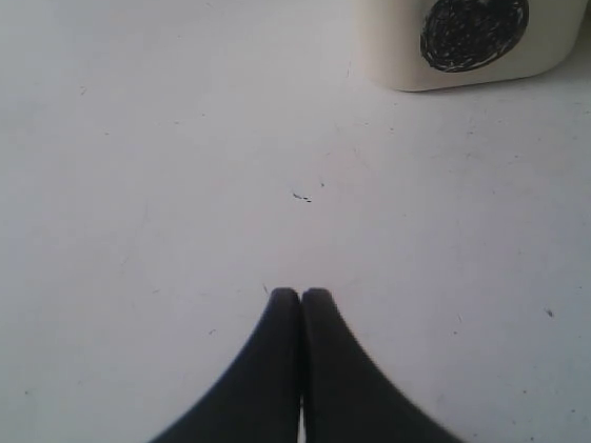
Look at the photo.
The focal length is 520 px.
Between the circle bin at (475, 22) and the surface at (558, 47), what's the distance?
roughly 6.6 cm
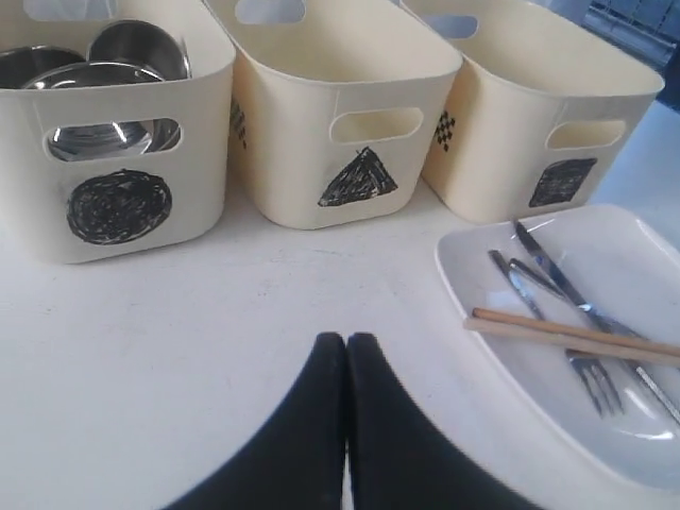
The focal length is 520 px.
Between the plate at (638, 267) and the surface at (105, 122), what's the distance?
roughly 43.2 cm
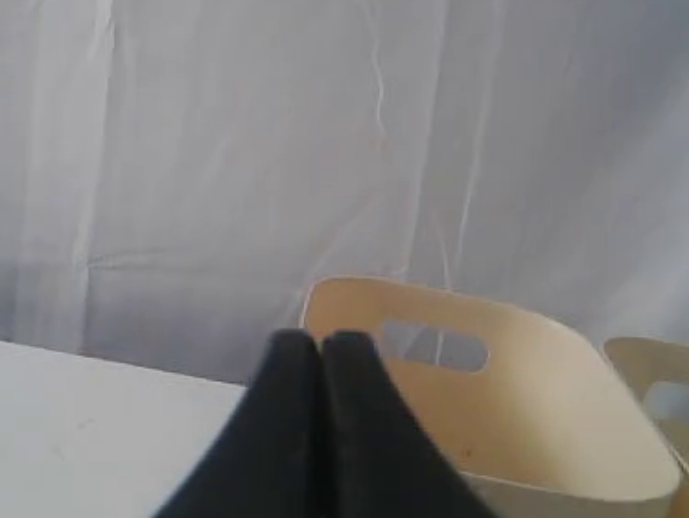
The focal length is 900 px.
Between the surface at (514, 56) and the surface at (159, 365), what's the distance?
roughly 41.7 cm
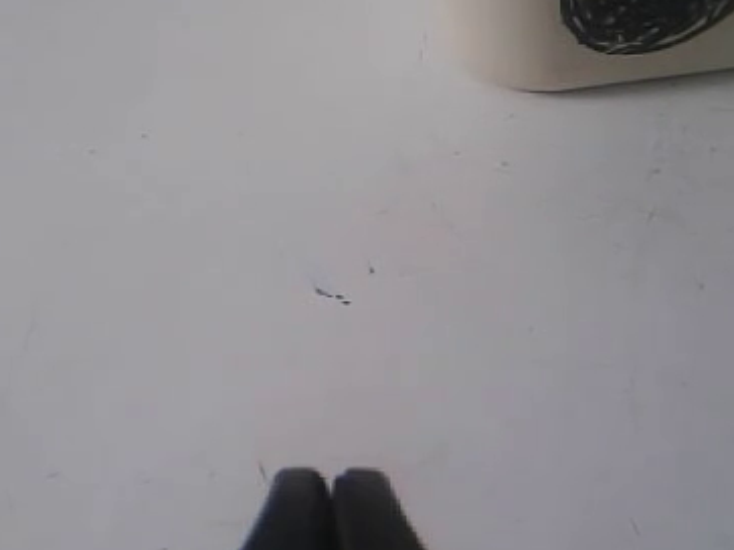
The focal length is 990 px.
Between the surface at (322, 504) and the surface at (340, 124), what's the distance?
roughly 29.3 cm
